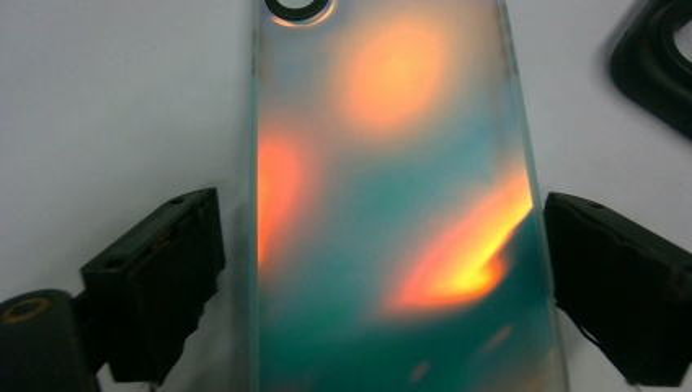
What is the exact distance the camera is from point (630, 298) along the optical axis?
63mm

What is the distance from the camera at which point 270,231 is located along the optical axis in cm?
9.3

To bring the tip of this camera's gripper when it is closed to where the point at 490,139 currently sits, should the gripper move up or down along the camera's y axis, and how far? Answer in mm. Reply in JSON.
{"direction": "up", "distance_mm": 23}

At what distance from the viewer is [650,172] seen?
0.101m

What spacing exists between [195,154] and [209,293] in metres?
0.042

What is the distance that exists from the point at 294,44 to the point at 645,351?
4.38 inches

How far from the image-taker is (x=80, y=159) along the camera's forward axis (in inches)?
3.99

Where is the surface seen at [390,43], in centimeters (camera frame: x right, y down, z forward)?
(1.4, -4.7, 10.9)

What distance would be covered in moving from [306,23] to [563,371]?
12.0cm

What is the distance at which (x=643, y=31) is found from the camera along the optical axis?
3.99 inches

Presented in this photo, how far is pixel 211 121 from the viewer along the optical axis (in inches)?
4.10

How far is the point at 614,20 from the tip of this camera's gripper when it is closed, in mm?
99

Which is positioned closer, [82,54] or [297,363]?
[297,363]

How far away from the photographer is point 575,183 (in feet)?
0.330

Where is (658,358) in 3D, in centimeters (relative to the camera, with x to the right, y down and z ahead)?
(5.4, 2.8, 6.0)

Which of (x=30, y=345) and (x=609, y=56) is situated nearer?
(x=30, y=345)

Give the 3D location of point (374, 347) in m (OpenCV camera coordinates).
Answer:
(0.007, 0.035, 0.083)

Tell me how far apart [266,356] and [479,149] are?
0.081 metres

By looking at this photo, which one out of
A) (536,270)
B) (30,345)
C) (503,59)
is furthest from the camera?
(503,59)

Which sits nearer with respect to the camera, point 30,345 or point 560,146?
point 30,345

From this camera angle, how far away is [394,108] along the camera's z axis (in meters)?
0.104

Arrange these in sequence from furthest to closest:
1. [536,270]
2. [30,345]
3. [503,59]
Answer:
[503,59]
[536,270]
[30,345]

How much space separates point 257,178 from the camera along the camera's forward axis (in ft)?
0.329

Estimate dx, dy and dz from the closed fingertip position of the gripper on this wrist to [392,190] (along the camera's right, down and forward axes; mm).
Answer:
(2, -8, -18)

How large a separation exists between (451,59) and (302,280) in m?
0.079

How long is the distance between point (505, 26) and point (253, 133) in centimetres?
8.6

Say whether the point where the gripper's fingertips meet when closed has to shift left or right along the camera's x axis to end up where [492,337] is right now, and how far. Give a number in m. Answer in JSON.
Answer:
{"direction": "right", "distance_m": 0.024}
